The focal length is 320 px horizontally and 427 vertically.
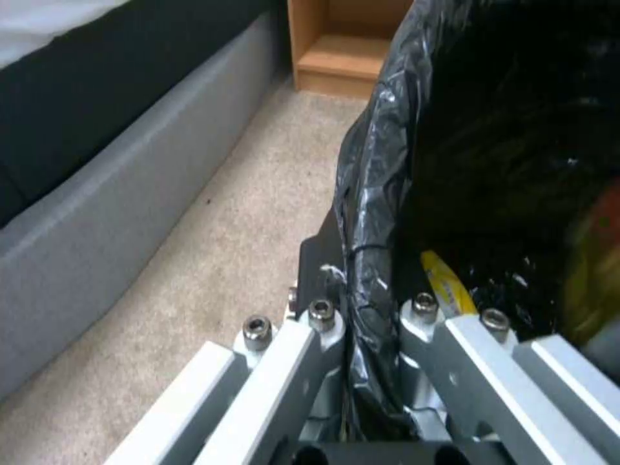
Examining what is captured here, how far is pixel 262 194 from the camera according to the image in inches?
27.28

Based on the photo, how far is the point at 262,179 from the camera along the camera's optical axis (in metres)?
0.723

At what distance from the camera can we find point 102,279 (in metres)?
0.513

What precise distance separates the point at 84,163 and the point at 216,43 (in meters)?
0.332

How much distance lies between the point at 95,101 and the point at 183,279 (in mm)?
252

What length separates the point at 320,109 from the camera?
0.883 m

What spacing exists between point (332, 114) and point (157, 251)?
516 millimetres

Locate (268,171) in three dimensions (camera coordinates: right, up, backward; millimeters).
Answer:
(-94, 113, -738)

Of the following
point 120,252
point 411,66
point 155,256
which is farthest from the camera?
point 155,256

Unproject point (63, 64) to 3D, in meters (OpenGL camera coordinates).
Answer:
(-0.326, 0.170, -0.412)

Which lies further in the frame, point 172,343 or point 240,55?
point 240,55

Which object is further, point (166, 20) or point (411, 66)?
point (166, 20)

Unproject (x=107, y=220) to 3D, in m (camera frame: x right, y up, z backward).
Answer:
(-0.320, 0.018, -0.494)

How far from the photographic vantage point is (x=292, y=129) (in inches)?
32.96

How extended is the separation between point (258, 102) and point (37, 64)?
542 mm

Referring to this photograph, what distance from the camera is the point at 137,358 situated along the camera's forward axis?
48.6 cm

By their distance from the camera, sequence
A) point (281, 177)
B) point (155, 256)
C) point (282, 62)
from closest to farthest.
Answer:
1. point (155, 256)
2. point (281, 177)
3. point (282, 62)

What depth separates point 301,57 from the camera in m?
0.931

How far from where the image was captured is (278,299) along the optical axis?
533mm

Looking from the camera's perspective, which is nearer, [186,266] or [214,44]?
[186,266]

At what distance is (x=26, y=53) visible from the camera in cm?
37.3

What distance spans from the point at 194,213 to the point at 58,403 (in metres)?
0.334

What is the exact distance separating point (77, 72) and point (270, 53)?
1.804 feet
